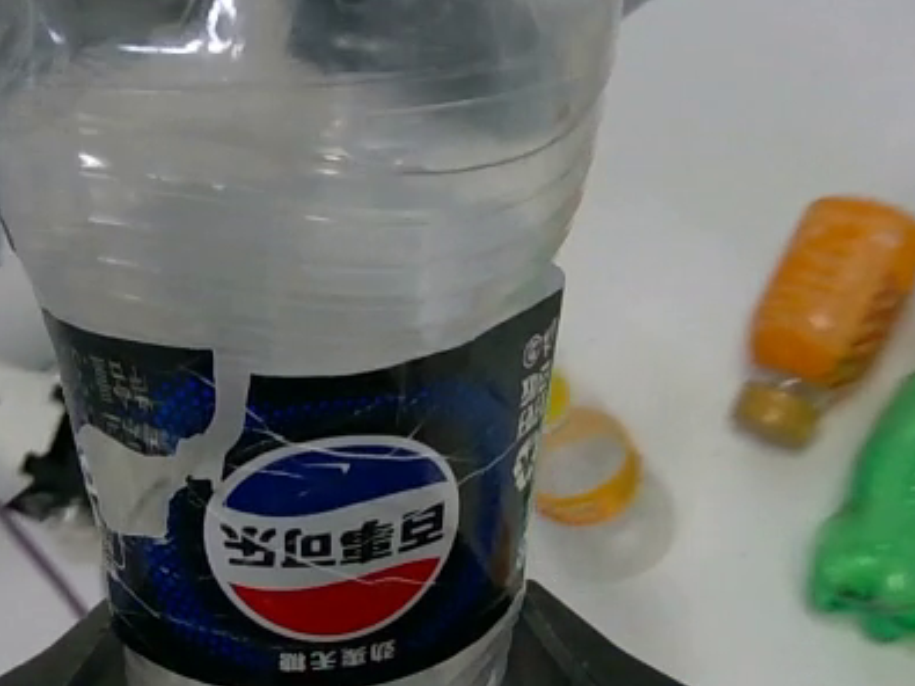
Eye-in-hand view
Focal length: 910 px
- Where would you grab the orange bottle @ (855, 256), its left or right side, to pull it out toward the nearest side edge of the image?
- Right
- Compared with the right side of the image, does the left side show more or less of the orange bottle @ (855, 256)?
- Less
